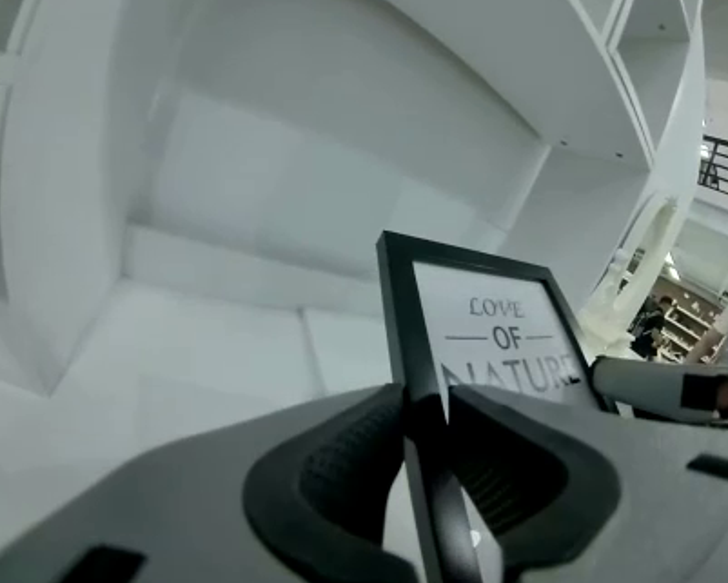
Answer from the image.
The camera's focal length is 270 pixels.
### Quick one: point (652,407) or point (364,336), which is farther out from the camera?
That would be point (364,336).

### What's the z-distance of point (672,215) from the camera?
Roughly 80.2 cm from the viewpoint.

### Could you estimate how far point (610,66) is from the camera?
Close to 16.3 cm.

### Is point (436,77) more than 20 cm from where the picture was taken?
Yes.

### Distance of point (324,424) from the lens?
About 8.3 cm.

